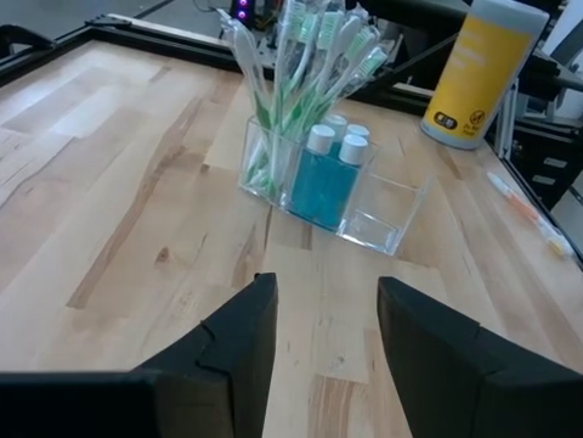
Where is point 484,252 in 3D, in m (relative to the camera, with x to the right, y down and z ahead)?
(0.178, 0.031, 0.360)

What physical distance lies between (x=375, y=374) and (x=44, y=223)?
25.7 cm

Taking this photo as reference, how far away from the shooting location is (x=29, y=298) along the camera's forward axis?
0.794ft

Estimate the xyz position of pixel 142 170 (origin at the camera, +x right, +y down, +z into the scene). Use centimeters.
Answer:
(-13.1, -4.2, 34.7)

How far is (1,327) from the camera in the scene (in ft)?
0.743

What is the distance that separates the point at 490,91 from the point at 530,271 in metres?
0.304

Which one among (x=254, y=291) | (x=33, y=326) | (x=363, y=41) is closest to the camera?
(x=254, y=291)

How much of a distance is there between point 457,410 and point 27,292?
26.5cm

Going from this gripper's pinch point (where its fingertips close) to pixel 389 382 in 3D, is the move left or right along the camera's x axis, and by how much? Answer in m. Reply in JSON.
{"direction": "right", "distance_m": 0.053}

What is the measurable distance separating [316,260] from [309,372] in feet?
0.306

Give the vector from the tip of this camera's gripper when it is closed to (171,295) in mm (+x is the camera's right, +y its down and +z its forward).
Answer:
(-91, 31, 156)

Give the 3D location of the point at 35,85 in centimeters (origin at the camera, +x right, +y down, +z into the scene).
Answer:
(-26.6, -13.8, 40.8)

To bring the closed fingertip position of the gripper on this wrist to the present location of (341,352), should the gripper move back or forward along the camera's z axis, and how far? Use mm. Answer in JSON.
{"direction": "forward", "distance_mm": 151}

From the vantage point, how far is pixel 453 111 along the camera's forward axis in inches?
22.67

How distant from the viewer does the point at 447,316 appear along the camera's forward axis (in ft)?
0.259

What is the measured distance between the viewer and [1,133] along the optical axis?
0.346 metres

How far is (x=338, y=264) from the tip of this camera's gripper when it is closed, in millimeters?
208

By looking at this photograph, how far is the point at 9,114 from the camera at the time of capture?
36.6 cm

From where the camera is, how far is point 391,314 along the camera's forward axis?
9.3 centimetres

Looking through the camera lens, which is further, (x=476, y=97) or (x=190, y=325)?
(x=476, y=97)

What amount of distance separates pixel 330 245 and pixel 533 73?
0.621 m

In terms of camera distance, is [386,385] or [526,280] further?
[526,280]

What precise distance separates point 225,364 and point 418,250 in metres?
0.310

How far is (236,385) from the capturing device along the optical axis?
0.062 meters

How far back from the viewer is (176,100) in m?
0.441

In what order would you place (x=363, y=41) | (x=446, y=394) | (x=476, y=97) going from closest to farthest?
(x=446, y=394) < (x=363, y=41) < (x=476, y=97)

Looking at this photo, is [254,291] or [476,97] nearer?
[254,291]
